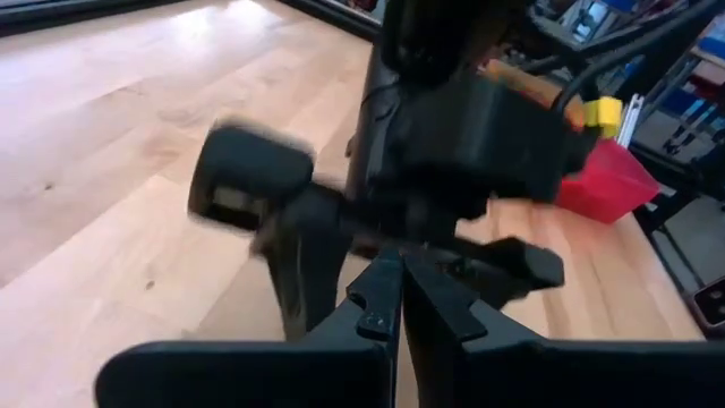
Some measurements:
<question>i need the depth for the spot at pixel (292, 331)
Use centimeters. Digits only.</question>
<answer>14.2</answer>
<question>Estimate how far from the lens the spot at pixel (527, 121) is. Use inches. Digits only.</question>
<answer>5.3</answer>
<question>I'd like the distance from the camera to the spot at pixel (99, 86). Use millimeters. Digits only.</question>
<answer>326</answer>
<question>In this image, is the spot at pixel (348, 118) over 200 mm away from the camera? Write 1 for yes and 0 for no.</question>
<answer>1</answer>
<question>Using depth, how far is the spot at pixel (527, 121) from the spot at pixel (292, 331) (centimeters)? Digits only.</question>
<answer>11.9</answer>
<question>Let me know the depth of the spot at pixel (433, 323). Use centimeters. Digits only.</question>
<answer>7.2</answer>
